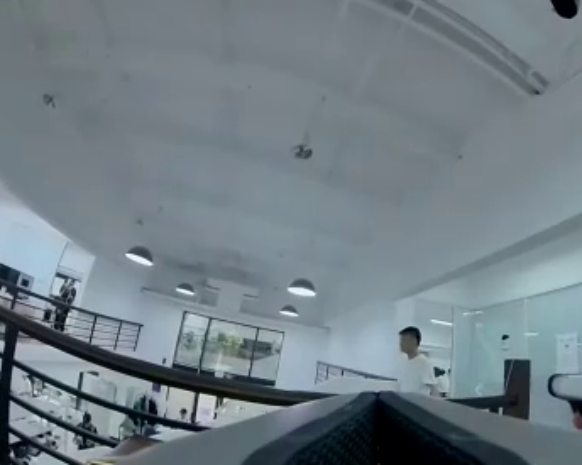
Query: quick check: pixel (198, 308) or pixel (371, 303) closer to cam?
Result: Pixel (371, 303).
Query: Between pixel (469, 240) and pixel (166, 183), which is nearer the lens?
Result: Pixel (469, 240).
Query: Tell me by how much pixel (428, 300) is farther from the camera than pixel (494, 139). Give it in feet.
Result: 7.5ft.
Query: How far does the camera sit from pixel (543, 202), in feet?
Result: 4.2ft.
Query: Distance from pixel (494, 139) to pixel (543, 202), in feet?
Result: 3.4ft.
